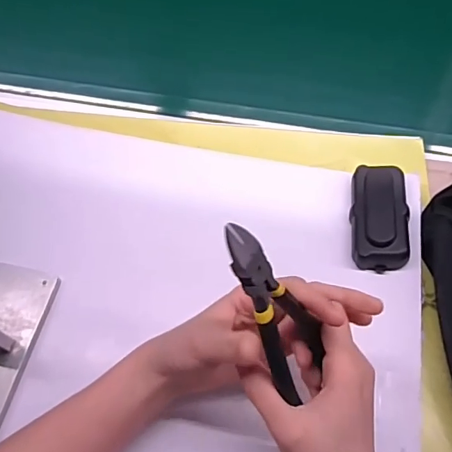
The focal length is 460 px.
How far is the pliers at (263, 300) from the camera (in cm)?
26.7
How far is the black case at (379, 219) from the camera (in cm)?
43.8
